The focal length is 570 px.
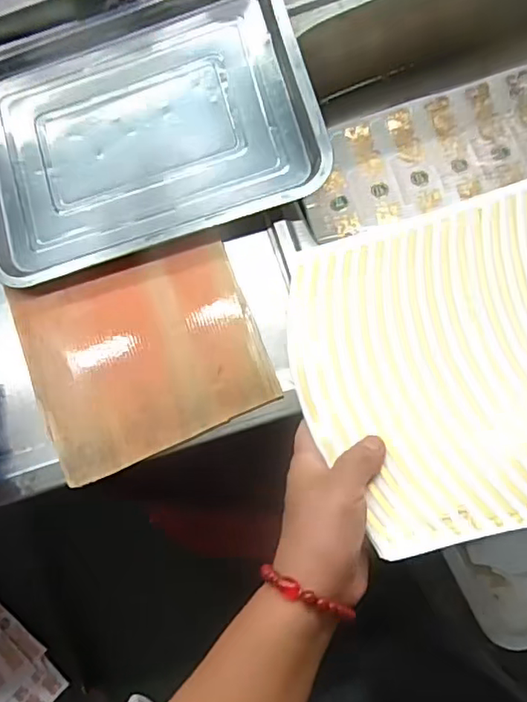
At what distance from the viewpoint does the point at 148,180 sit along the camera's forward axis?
57.3cm

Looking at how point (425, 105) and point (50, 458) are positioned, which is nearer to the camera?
point (50, 458)

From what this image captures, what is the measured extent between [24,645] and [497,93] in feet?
3.97

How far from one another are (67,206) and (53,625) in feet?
2.85

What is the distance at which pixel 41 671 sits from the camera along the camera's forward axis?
1.07m

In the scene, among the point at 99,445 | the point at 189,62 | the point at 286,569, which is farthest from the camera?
the point at 189,62

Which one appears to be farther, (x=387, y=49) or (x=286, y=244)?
(x=387, y=49)

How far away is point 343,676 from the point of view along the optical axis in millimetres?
612

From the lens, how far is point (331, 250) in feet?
1.51

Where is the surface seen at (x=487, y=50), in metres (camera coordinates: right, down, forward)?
(0.277, -0.372, 0.725)

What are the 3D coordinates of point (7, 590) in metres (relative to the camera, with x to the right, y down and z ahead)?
(-0.494, 0.464, 1.062)

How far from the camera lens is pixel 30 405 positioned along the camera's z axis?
1.852 feet

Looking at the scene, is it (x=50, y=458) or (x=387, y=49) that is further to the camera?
(x=387, y=49)

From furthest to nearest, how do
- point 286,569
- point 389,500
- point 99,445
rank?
point 99,445, point 389,500, point 286,569

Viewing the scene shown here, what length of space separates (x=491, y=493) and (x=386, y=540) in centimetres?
7.6

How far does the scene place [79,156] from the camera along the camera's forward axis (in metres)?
0.59

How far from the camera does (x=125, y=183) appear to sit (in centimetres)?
57.5

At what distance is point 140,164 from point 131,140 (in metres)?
0.03

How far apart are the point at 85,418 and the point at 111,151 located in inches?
10.66

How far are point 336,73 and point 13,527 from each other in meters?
0.94

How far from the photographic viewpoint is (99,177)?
1.899 feet

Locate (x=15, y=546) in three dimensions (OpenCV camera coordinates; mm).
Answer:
(-473, 373, 1052)

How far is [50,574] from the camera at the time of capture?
1063 millimetres
